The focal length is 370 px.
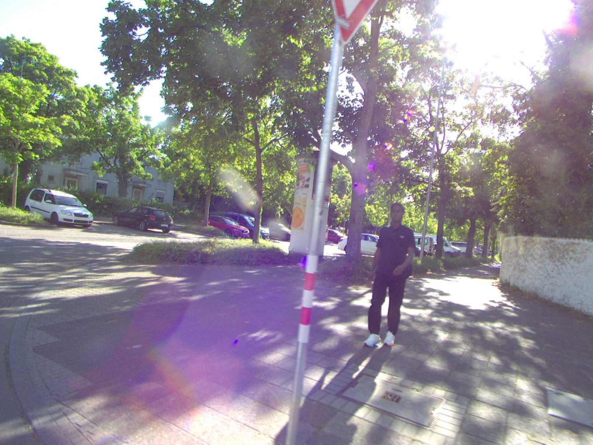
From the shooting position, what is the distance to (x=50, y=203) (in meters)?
18.7

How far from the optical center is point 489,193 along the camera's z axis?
23878mm

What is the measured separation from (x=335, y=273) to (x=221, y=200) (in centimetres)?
4599

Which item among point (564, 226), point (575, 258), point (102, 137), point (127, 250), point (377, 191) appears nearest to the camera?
point (575, 258)

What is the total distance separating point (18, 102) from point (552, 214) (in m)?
21.8

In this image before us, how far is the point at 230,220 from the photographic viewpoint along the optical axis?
1150 inches

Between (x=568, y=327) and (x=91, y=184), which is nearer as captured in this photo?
(x=568, y=327)

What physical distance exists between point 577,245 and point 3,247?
1366 cm

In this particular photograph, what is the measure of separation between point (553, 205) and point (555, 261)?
1326 mm

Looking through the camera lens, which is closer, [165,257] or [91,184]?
[165,257]

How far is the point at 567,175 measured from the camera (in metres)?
9.72

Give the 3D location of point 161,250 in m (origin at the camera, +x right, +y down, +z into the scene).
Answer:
(-3.62, 0.73, 10.12)

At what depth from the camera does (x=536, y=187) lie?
36.9 ft

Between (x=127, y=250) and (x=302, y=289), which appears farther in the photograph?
(x=127, y=250)

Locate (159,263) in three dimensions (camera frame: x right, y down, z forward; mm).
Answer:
(-3529, 1035, 9712)

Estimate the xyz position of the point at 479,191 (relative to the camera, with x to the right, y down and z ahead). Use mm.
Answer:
(12290, -2028, 23896)

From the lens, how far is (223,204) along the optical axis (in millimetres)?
48843

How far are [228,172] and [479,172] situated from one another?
18214 millimetres

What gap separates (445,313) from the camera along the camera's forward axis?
6505mm

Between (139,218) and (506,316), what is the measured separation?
20001 millimetres

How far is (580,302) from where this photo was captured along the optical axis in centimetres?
750

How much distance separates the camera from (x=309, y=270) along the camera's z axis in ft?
34.7

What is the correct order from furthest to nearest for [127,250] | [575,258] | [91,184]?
[91,184] > [127,250] > [575,258]
